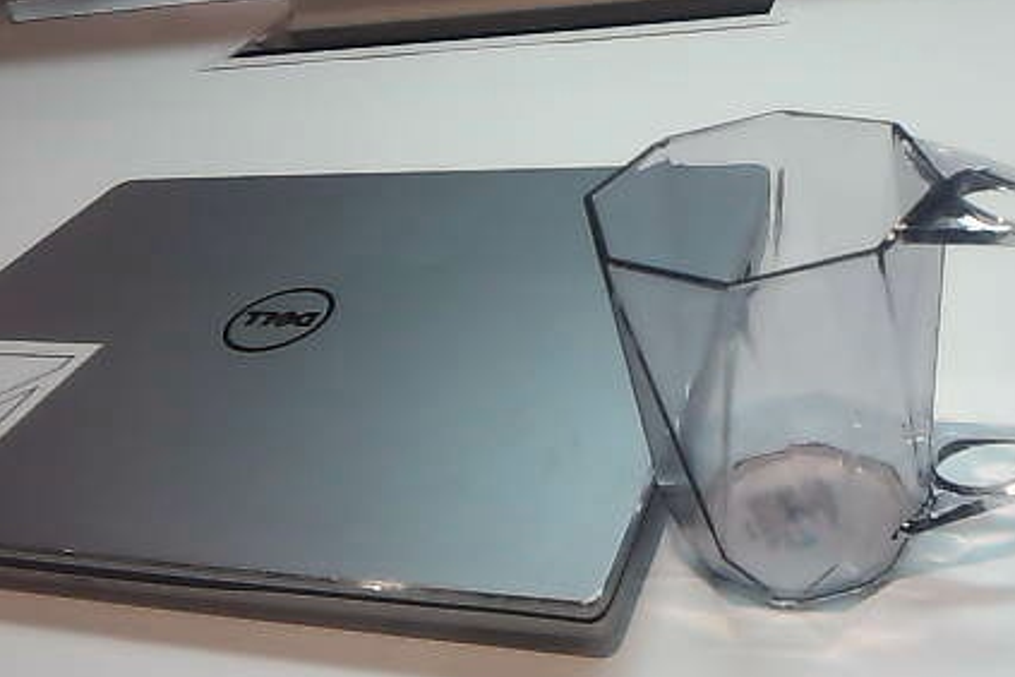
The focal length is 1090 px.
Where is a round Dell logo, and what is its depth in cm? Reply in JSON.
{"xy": [274, 320], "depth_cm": 39.5}
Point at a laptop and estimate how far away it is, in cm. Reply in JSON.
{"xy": [291, 397], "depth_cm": 35.5}
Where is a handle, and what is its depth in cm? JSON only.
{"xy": [951, 217], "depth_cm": 22.2}
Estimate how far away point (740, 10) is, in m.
0.644
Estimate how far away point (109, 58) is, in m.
0.784
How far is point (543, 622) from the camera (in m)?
0.267
